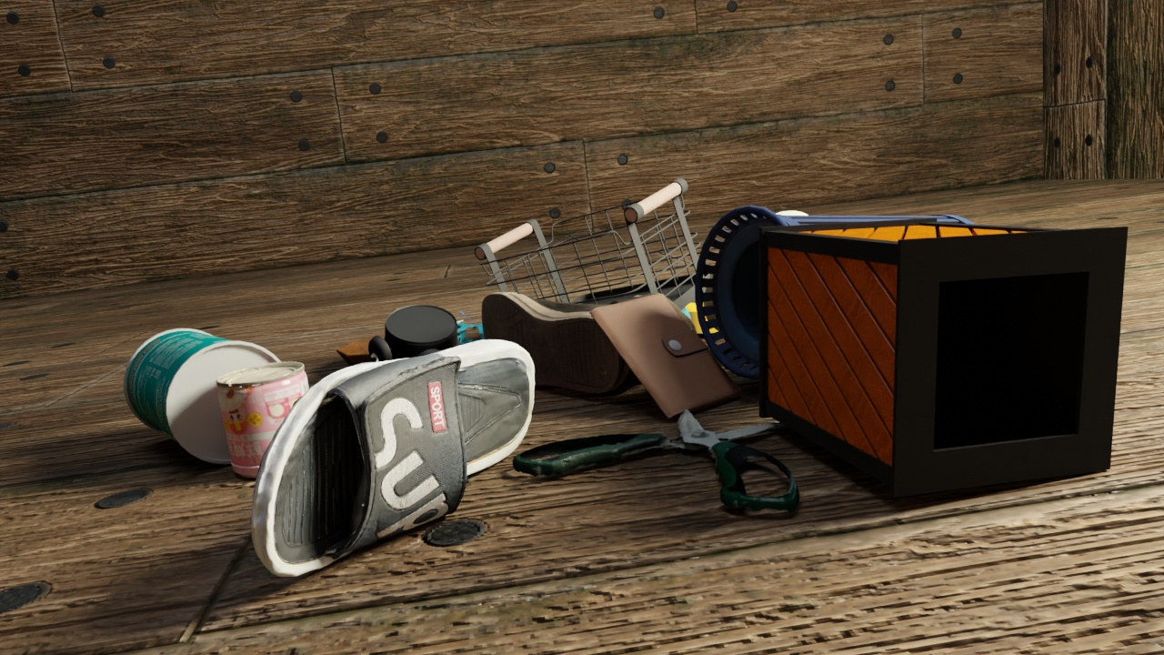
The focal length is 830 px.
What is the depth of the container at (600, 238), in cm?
96.2
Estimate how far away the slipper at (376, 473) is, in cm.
52.0
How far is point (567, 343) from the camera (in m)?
0.787
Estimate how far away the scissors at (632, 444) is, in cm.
56.1
